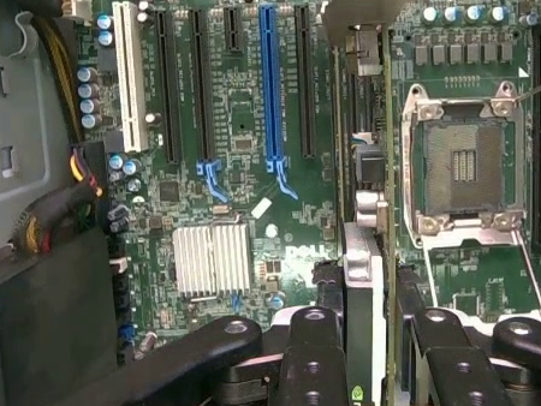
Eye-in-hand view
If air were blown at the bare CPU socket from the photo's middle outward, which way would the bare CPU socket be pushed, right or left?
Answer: right
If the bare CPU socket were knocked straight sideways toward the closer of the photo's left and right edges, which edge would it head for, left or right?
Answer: right
